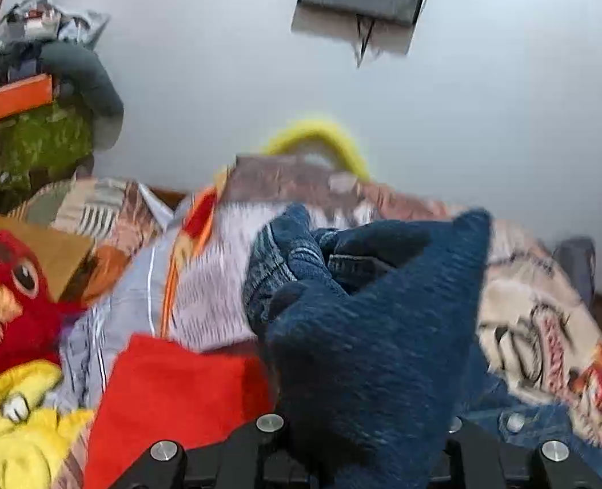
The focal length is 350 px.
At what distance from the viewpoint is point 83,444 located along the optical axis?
0.245 meters

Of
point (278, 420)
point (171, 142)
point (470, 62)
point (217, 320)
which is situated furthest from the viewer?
point (171, 142)

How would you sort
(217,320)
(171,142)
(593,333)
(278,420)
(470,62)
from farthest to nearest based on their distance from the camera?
(171,142)
(470,62)
(593,333)
(217,320)
(278,420)

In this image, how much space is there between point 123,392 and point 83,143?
137.3 centimetres

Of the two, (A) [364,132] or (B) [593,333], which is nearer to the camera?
(B) [593,333]

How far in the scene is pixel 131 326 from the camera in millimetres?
373

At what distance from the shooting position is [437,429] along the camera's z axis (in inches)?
2.38

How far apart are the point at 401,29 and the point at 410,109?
0.302 m

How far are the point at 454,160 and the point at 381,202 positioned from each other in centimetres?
81.8

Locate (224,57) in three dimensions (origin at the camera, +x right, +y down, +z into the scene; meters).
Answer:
(-0.306, -0.689, 1.151)

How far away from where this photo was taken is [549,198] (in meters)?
1.212

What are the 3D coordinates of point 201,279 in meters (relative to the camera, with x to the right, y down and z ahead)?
(-0.118, 0.039, 0.400)

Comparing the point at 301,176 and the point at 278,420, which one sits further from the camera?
the point at 301,176

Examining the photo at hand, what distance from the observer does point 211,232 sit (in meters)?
0.435

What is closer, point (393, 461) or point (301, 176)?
point (393, 461)

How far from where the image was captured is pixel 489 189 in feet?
4.108

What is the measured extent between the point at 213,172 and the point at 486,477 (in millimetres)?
1439

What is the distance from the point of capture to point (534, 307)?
42.9 centimetres

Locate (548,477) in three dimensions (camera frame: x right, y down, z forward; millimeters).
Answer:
(47, 47, 45)

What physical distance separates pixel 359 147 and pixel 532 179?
72.7cm

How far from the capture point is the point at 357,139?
124.5 centimetres

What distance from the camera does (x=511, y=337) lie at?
1.302 feet

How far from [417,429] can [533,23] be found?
1.426m
